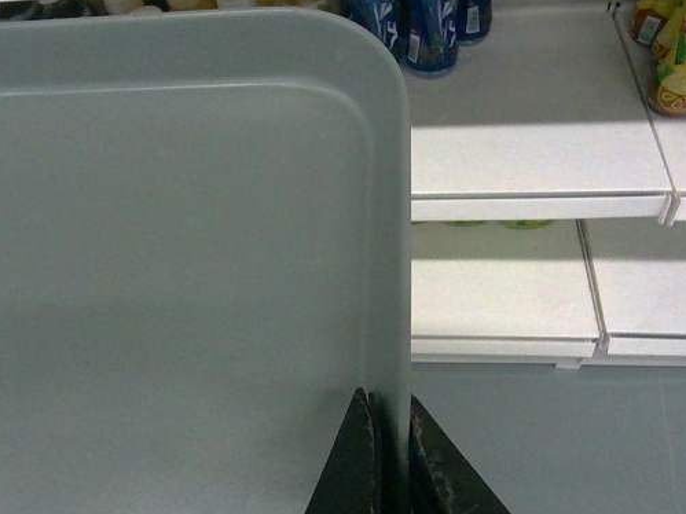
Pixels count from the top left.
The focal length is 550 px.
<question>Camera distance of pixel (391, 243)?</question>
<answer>121 mm</answer>
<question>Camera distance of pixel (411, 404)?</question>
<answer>87 mm</answer>
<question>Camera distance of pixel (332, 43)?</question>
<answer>136 mm</answer>
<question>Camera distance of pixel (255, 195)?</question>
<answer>129 mm</answer>
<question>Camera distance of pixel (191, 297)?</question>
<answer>116 mm</answer>
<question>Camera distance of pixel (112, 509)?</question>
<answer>95 mm</answer>
